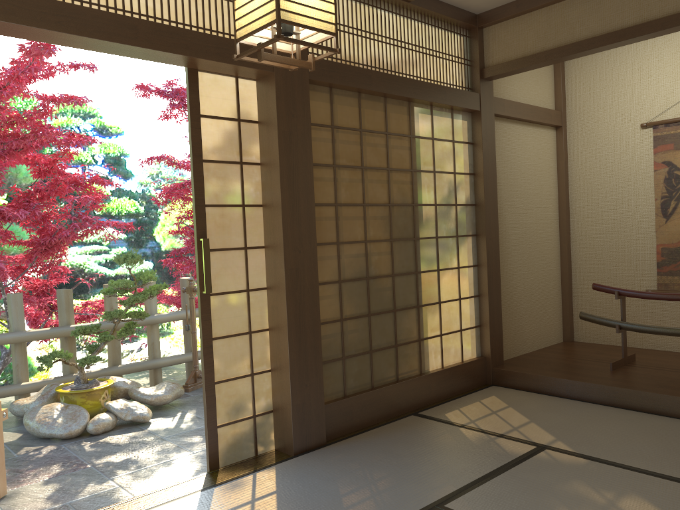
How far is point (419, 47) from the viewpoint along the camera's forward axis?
437 cm

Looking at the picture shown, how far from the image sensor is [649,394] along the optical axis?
3.93 m

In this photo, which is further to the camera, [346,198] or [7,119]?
[7,119]

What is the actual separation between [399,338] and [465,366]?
0.78 m

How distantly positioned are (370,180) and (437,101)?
0.88 metres

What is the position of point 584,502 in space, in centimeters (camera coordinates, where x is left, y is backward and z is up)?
(-112, -269, -113)

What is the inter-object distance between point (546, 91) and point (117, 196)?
645 centimetres

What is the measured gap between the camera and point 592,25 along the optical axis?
4.12 metres

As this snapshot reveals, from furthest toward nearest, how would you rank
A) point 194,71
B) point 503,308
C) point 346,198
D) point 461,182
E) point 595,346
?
point 595,346 → point 503,308 → point 461,182 → point 346,198 → point 194,71

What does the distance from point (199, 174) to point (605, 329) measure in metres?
4.15

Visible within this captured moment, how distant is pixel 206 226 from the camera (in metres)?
3.30

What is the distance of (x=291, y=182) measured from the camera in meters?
3.45

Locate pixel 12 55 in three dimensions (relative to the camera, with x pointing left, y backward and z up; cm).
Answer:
(458, -824, 279)

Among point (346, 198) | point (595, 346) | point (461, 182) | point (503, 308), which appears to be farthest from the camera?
point (595, 346)

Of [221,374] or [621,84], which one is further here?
[621,84]

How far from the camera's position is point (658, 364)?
4.66 metres

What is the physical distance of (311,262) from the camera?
3540 millimetres

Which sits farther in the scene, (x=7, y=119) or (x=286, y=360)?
(x=7, y=119)

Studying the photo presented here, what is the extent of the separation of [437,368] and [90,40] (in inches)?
125

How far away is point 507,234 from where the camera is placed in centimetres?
512

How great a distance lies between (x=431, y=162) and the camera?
14.6ft

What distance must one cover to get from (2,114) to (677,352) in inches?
233

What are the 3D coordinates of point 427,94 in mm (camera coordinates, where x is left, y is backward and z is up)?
(-643, -4301, 1171)
